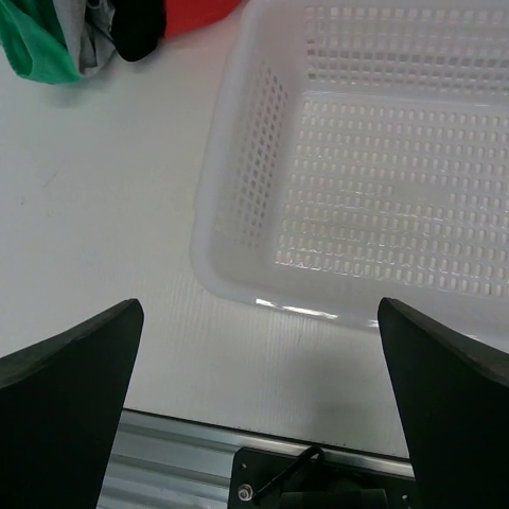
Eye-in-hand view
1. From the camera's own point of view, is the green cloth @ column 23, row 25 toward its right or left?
left
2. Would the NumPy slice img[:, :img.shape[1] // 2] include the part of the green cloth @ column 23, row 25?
yes
